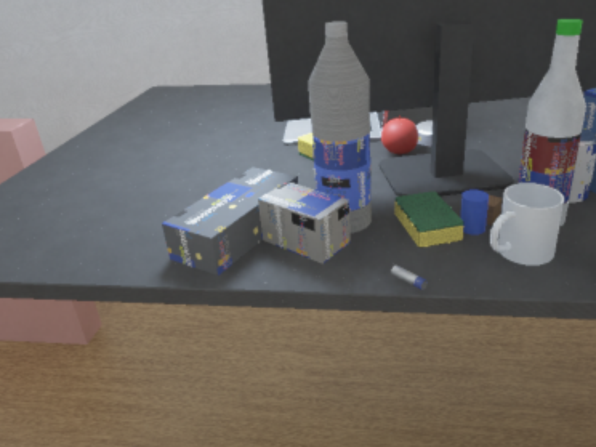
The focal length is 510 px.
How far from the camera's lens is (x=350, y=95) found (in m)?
0.686

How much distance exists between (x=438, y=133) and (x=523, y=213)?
0.269 m

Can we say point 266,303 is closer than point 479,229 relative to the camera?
Yes

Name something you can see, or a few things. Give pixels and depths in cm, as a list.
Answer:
- mug [527, 225]: 65.6 cm
- box [305, 221]: 71.4 cm
- bottle [555, 119]: 67.2 cm

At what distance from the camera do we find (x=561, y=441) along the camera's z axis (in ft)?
4.589

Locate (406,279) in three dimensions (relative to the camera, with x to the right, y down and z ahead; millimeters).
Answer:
(144, 74, 669)

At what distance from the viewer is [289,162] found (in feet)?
3.469

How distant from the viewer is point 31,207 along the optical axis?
3.180 feet

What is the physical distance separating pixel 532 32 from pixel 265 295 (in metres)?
0.626

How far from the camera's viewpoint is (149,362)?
181.5 centimetres

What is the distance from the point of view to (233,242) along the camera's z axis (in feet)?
2.424

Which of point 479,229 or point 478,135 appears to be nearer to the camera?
point 479,229

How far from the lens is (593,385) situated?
154.5 cm

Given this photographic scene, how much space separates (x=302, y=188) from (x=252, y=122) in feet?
1.882

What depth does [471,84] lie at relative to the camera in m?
0.861

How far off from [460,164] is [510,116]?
398 millimetres

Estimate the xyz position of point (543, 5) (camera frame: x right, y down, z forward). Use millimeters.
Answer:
(411, -364, 804)
